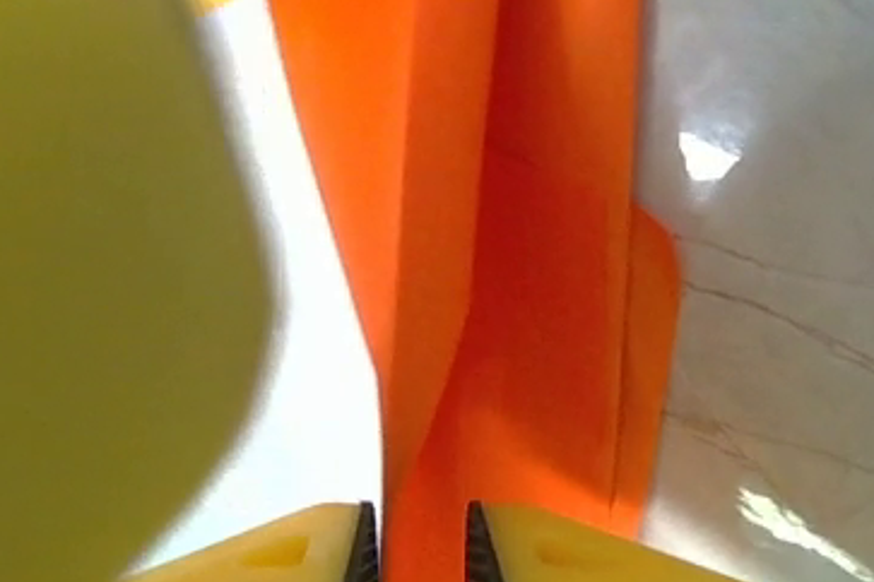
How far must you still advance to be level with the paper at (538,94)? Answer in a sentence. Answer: Along the gripper's pointing direction, the paper at (538,94) lies ahead of the fingertips by 1.5 cm.
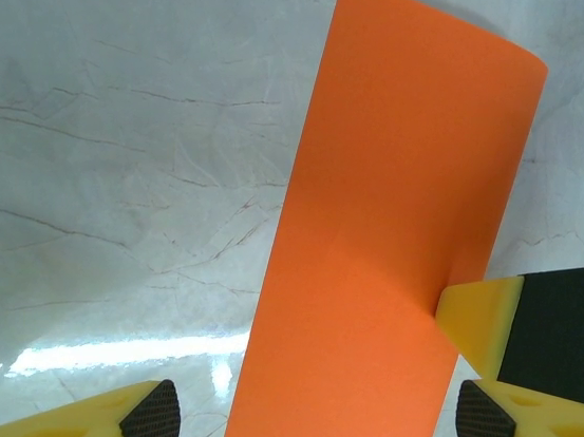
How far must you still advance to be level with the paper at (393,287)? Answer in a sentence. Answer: Along the gripper's pointing direction, the paper at (393,287) lies ahead of the fingertips by 8.7 cm.
